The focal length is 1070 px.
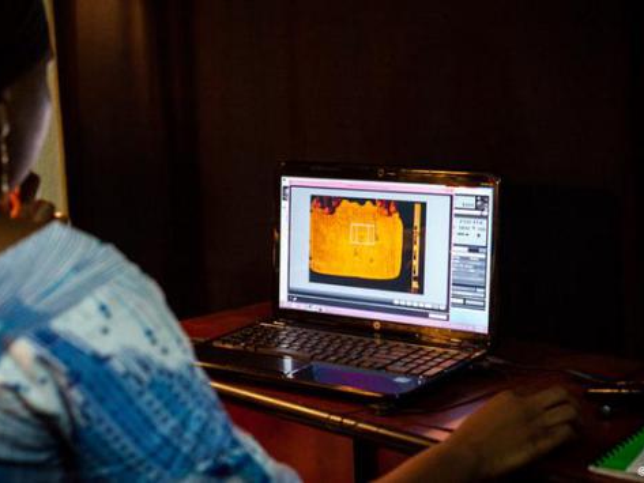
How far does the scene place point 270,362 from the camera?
5.60 feet

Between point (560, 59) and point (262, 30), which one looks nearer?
point (560, 59)

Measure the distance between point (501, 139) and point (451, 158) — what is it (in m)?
0.11

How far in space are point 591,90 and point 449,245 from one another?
1.13ft

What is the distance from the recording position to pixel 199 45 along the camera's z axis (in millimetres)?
2286

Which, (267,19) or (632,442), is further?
(267,19)

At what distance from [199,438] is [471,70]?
4.42 feet

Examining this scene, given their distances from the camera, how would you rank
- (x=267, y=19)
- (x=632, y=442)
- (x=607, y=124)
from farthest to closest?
(x=267, y=19), (x=607, y=124), (x=632, y=442)

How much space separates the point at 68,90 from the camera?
241cm

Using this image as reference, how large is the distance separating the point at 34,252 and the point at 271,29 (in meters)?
1.57

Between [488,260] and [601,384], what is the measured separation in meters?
0.27

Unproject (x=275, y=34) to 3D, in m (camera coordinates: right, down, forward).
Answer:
(-0.09, -0.42, 2.16)

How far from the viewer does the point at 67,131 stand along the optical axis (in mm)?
2436

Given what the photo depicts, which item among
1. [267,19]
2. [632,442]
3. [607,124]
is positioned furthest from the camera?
[267,19]

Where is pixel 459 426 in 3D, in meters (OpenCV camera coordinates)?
(0.17, 0.23, 1.32)

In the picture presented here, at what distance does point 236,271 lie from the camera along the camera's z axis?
7.73 ft

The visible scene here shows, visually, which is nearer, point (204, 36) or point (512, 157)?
point (512, 157)

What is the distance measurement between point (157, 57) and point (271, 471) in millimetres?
1739

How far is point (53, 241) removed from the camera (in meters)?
0.66

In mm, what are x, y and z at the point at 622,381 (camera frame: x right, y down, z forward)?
(444, 207, 1596)

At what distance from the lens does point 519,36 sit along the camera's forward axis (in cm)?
184

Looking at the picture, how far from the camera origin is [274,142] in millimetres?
2215

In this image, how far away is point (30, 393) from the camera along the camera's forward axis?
1.99 feet
